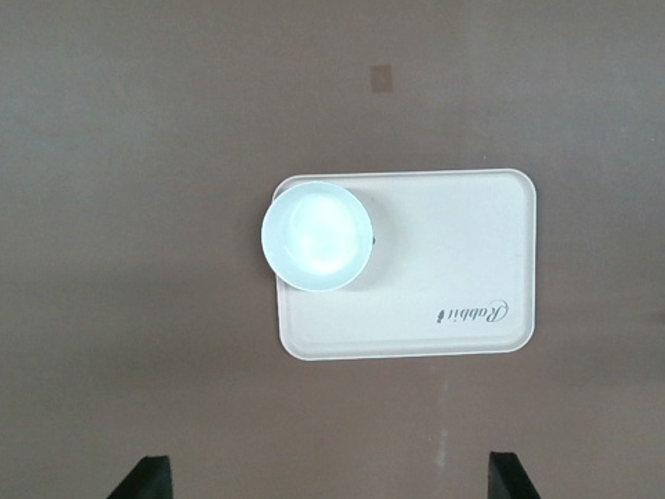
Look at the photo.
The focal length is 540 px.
In camera coordinates, the tray located at (473, 257) has a depth of 25 inches.
Relative to the camera, the spot at (46, 365) sits at a depth of 26 inches.
Relative to the camera, the spot at (368, 467) sits at a depth of 26 inches.
The camera sees the spot at (256, 173) at a depth of 25 inches.
The spot at (621, 307) appears at a camera distance of 25 inches.
Between the tray located at (473, 257) and the spot at (523, 80), the distance is 8 inches.
Between the spot at (344, 226) and the spot at (256, 173), the distance is 5 inches.
A string stretched from the spot at (368, 467) to the spot at (621, 307) would measure 15 inches.
